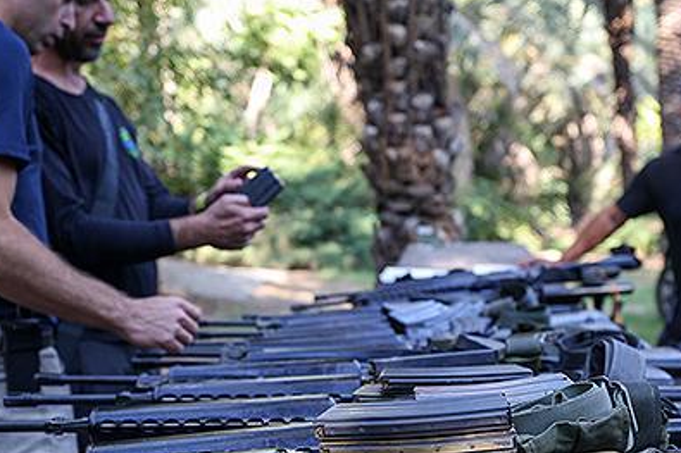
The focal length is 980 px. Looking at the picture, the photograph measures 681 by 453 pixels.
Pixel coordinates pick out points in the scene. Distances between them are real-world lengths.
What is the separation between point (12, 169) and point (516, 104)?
23566mm

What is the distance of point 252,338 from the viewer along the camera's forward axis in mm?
3000

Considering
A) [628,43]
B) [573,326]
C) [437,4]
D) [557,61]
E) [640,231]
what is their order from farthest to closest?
1. [557,61]
2. [640,231]
3. [628,43]
4. [437,4]
5. [573,326]

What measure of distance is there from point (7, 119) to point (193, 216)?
829 millimetres

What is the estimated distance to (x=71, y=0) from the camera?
2.70 m

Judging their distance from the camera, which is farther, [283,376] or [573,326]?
[573,326]

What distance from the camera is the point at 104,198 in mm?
3100

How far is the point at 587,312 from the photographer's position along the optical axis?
133 inches

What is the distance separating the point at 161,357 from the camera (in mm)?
2765

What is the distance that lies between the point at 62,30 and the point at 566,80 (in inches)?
1007

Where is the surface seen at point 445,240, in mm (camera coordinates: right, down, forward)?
(638, 87, 5995)

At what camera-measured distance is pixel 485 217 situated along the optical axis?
22.2 metres

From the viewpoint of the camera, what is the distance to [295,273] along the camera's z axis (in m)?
18.7

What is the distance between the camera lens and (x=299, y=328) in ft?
10.1

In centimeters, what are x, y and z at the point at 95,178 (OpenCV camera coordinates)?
(-78, -15, 310)

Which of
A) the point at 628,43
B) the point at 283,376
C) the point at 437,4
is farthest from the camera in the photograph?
the point at 628,43

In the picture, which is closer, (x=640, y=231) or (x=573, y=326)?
(x=573, y=326)

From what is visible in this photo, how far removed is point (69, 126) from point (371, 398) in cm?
160

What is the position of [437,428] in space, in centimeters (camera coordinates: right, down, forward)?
(15, 31, 149)

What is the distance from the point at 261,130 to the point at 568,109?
329 inches

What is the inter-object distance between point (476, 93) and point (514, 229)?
4.19 metres

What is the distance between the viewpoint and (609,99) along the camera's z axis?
1095 inches

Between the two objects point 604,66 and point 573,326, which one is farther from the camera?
point 604,66
